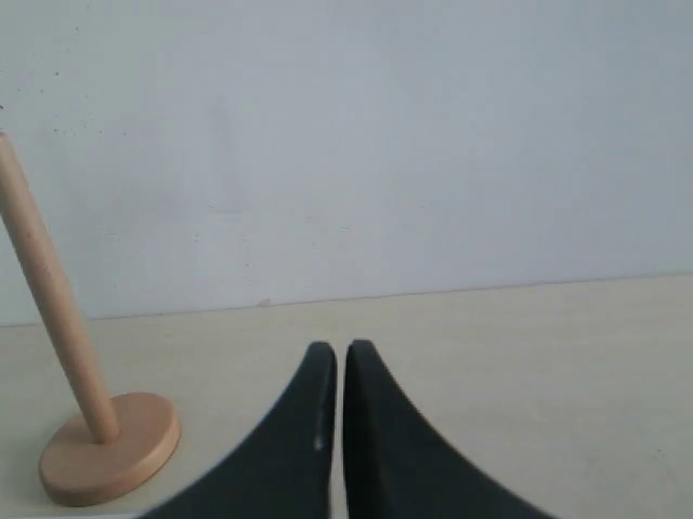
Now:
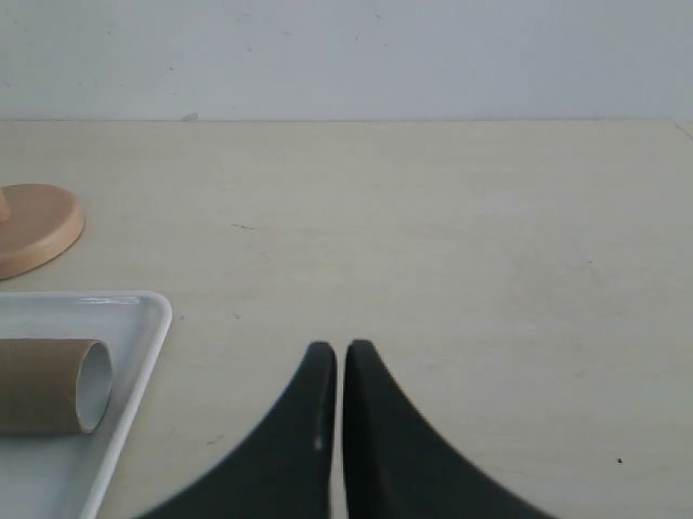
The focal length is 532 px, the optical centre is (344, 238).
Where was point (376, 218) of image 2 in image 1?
[443, 408]
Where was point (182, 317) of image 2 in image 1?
out of view
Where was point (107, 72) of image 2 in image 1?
[193, 273]
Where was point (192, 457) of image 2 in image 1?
out of view
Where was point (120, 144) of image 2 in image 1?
[205, 336]
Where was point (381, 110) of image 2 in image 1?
[436, 282]
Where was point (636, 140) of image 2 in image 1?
[690, 296]
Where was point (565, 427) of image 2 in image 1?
out of view
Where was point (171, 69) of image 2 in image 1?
[247, 265]
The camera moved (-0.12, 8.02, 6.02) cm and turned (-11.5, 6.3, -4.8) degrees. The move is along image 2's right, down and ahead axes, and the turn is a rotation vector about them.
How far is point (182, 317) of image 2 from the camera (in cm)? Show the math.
Match in image 1: out of view, so can't triangulate
Depth by eye ≈ 38.9 cm
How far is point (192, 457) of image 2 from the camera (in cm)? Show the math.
Match in image 1: out of view, so can't triangulate
Depth by eye ≈ 29.8 cm
